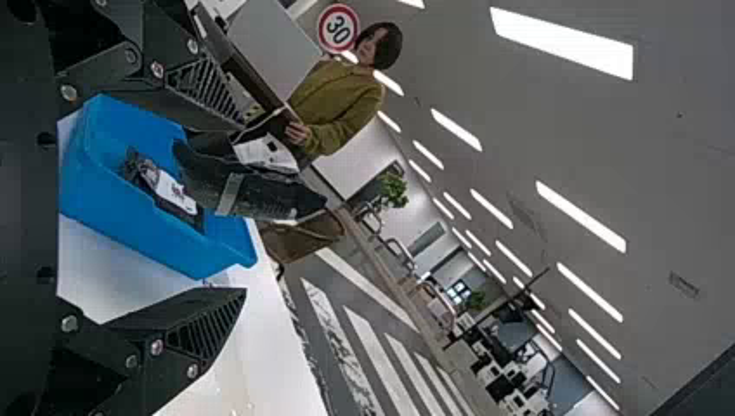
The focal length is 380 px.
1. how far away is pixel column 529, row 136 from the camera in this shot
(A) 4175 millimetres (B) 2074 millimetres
A
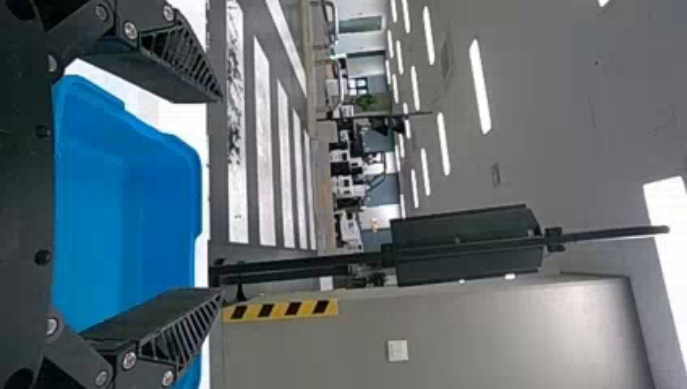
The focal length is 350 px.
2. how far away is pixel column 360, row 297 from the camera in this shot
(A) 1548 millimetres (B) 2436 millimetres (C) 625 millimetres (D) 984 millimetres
B
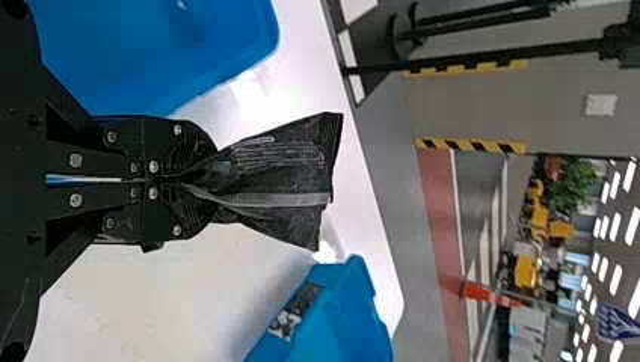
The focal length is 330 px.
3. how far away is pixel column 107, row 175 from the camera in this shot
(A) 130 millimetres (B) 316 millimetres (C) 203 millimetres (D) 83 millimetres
A
